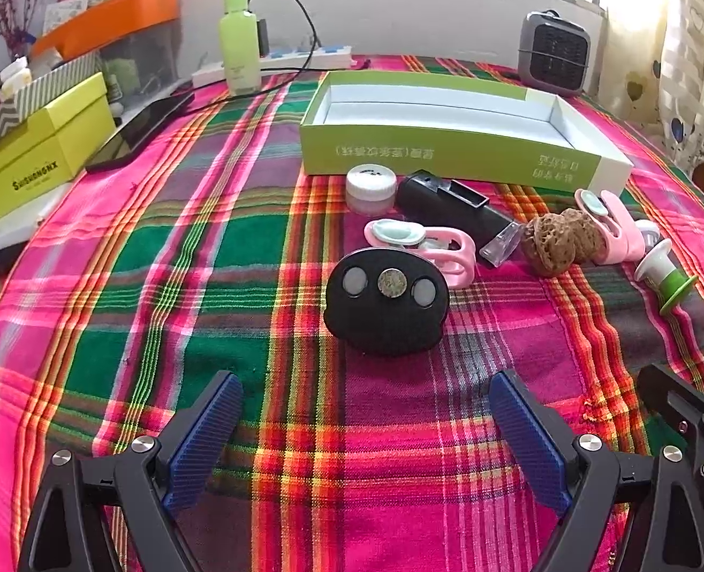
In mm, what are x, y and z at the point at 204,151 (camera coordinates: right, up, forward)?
(-127, 114, 246)

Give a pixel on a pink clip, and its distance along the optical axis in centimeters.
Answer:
(429, 247), 13.8 centimeters

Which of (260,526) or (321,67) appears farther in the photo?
(321,67)

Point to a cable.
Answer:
(286, 69)

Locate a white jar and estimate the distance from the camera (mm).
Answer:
(371, 188), 163 mm

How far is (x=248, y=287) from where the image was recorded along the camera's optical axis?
14.9 cm

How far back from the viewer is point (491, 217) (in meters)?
0.144

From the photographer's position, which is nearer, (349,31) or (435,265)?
(435,265)

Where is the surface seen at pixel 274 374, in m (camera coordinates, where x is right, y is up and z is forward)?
(-0.030, -0.034, 0.121)

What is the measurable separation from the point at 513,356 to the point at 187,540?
0.467 feet

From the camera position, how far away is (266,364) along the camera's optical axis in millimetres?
124

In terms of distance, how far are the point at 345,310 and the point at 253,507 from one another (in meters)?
0.078

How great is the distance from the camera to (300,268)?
0.155m

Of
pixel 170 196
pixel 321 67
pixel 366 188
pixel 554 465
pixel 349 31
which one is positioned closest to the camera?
pixel 554 465

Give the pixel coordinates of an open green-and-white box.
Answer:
(453, 134)

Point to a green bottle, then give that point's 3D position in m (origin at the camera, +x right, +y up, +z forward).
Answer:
[240,38], at (-0.138, 0.294, 0.296)

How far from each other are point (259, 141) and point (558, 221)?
0.229 meters

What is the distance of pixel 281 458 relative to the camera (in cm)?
10.0

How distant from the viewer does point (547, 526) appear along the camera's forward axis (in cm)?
7.5

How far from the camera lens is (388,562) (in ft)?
0.246

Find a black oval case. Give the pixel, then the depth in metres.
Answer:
[387, 308], 0.117 metres

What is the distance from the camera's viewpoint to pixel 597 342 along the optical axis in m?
0.118

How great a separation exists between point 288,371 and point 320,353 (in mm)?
15
